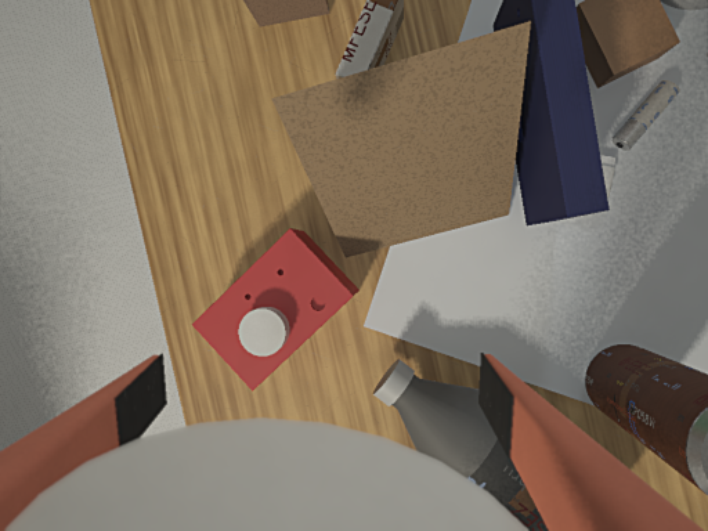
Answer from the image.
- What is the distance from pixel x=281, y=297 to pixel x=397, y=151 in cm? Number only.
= 12
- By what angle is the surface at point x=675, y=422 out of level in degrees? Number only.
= 90
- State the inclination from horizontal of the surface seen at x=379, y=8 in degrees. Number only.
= 0
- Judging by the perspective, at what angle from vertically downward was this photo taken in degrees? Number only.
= 6
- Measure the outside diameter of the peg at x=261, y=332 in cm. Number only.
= 3
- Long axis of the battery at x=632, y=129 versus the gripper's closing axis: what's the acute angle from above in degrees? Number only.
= 50
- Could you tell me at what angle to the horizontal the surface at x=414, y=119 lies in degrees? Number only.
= 60
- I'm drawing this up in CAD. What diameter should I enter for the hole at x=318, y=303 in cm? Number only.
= 1
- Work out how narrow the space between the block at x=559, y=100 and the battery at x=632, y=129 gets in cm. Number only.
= 4
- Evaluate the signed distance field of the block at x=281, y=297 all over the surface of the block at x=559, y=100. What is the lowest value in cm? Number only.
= 13
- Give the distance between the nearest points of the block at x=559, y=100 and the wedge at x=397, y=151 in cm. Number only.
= 1
